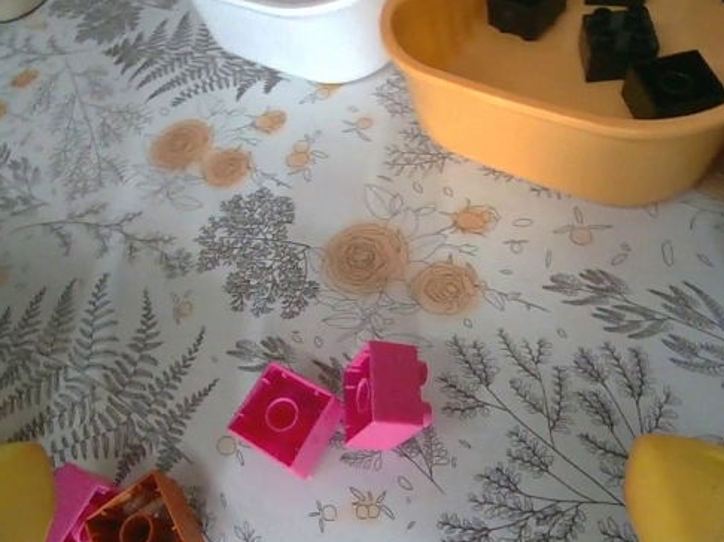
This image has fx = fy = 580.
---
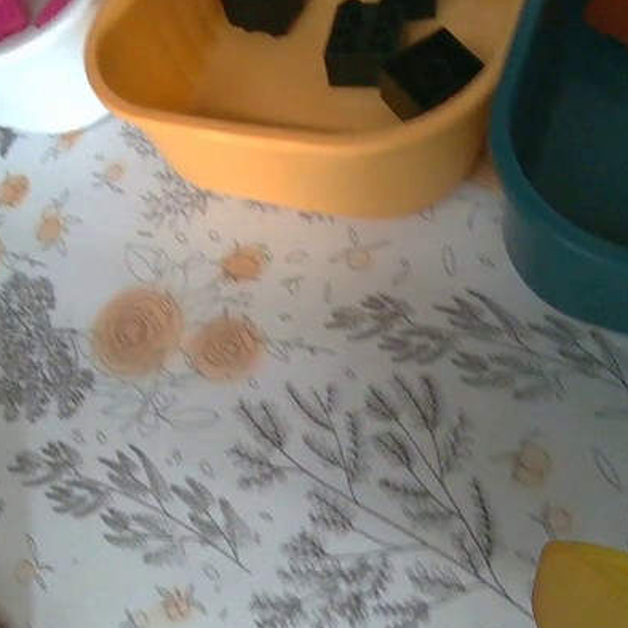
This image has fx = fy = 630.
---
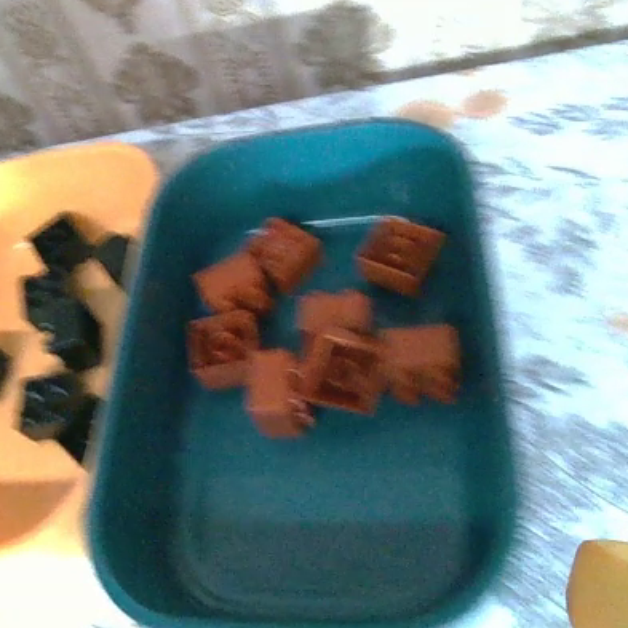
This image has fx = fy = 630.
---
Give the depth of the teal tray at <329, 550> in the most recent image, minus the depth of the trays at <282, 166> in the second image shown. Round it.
0.05 m
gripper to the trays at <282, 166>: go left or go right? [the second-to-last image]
right
